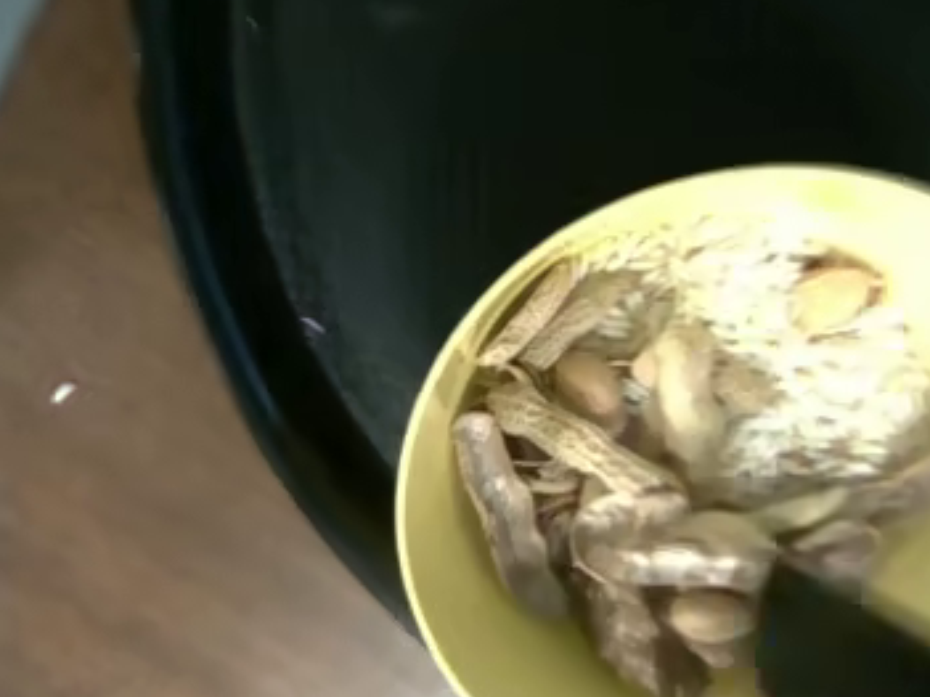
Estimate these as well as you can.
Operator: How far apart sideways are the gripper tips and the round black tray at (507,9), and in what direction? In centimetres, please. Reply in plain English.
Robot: 3.3cm right, more or less.
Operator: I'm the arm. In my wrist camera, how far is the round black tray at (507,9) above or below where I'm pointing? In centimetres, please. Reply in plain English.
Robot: Just 4.7cm up.
